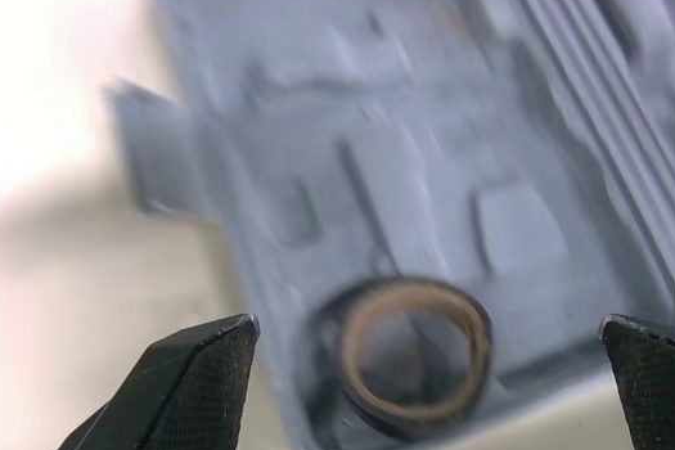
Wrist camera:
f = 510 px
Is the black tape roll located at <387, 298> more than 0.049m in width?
No
